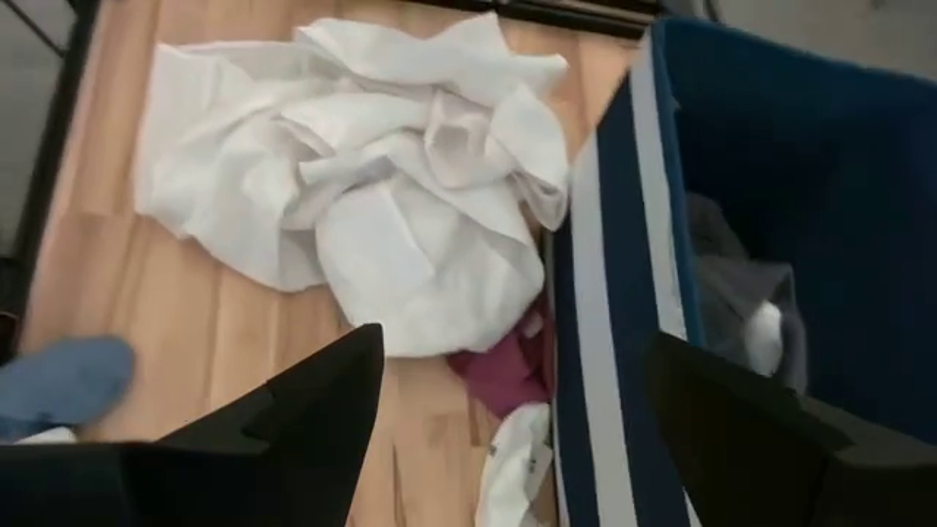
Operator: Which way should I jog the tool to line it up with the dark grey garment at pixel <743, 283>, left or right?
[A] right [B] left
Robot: [A]
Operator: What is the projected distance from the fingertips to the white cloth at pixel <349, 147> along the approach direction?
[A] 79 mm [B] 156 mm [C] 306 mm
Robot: [C]
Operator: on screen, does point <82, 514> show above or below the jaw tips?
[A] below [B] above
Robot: [A]
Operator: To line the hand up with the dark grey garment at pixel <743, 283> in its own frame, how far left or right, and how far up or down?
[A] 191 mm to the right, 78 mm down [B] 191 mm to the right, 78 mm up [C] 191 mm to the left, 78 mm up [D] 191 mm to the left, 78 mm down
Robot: [A]
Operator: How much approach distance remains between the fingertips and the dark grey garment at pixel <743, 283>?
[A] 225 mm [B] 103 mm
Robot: [A]
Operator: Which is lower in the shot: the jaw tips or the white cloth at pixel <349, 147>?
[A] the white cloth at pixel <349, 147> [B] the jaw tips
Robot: [B]
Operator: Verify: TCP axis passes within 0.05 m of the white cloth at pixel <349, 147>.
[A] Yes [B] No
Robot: [B]
